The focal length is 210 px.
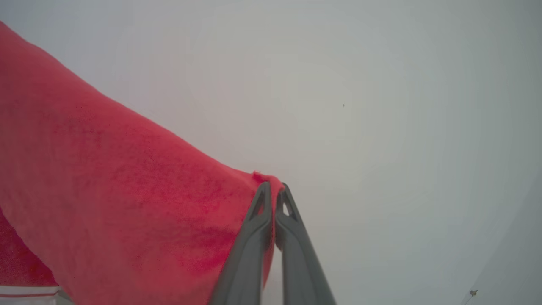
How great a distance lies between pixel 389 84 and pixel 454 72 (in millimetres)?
125

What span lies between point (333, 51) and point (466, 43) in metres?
0.25

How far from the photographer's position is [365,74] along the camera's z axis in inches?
15.23

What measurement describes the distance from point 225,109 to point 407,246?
1.453 feet

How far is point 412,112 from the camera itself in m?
0.39

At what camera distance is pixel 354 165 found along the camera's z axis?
39.4 cm

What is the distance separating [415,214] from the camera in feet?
1.30

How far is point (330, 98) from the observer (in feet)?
1.28

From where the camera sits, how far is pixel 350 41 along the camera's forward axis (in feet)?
1.26

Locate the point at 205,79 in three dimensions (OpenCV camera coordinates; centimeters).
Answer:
(-12.1, -13.6, 38.7)

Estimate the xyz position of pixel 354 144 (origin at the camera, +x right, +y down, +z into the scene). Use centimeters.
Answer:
(15.8, -1.6, 39.5)

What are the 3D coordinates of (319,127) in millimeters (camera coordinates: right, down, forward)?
(93, -48, 400)

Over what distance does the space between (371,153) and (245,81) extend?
0.893 ft

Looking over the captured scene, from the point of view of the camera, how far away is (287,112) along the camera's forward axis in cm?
39.9

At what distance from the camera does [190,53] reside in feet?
1.25

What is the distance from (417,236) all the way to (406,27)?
39.9 cm

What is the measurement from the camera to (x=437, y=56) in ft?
1.25

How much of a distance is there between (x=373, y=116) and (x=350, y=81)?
0.262 ft
